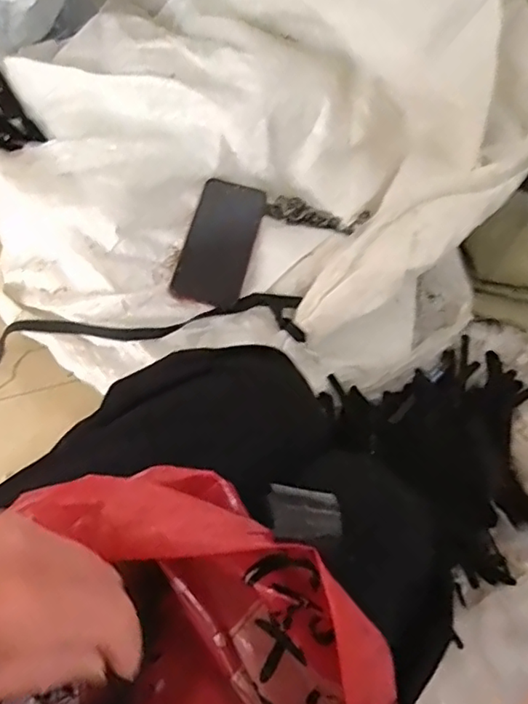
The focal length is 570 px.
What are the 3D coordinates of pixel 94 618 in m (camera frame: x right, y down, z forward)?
(-0.061, 0.095, 0.208)

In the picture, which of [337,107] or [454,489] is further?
[337,107]

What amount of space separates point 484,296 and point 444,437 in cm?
17.8

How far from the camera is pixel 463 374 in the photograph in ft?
2.166

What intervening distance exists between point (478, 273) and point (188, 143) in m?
0.374

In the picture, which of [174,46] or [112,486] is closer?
[112,486]

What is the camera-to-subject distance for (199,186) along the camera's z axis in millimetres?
661

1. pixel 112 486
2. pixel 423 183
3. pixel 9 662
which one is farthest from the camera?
pixel 423 183

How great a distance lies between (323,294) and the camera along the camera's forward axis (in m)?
0.606

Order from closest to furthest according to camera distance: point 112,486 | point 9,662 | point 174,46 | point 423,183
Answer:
point 9,662 → point 112,486 → point 423,183 → point 174,46

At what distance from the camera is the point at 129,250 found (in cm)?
61.7

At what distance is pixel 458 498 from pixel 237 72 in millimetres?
529

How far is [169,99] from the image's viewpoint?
64.5 centimetres

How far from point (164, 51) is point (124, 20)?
89mm

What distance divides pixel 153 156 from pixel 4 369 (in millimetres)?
336

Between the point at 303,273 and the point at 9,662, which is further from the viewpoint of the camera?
the point at 303,273

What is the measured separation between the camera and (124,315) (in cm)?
60.4

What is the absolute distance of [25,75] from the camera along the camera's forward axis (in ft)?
2.186

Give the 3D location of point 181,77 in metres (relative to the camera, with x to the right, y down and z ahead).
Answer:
(-0.097, -0.325, 0.645)

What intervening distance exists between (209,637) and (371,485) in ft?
1.192

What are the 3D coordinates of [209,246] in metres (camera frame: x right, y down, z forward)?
(-0.063, -0.120, 0.637)

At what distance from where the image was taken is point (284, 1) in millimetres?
702

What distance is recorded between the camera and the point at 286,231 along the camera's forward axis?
657 millimetres
